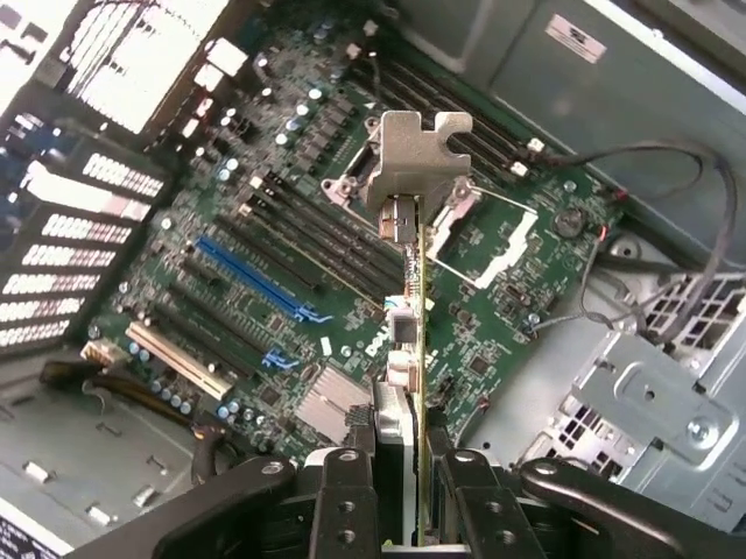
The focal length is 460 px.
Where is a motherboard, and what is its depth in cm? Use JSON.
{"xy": [250, 313], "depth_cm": 34.3}
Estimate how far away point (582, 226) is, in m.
0.332
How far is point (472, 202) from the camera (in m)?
0.324
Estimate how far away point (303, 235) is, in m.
0.335
